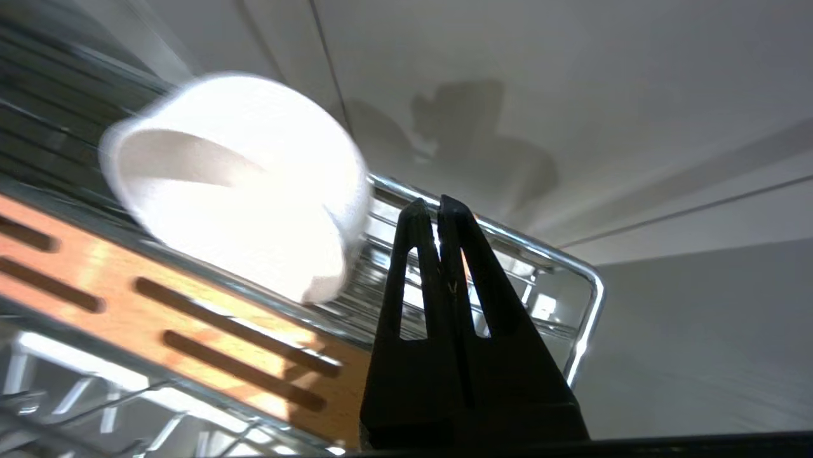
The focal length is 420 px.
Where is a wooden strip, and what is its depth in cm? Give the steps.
Position in the image: (91, 264)
Edges: (159, 363), (196, 278)
Apparent size = sqrt((196 - 159)^2 + (363 - 278)^2) = 93 px
Physical size: about 4.3 cm
Depth = focal length * physical size / apparent size = 420 * 4.3 / 93 = 19.4 cm
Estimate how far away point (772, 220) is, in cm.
28.8
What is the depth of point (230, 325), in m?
0.20
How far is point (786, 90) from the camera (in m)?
0.19
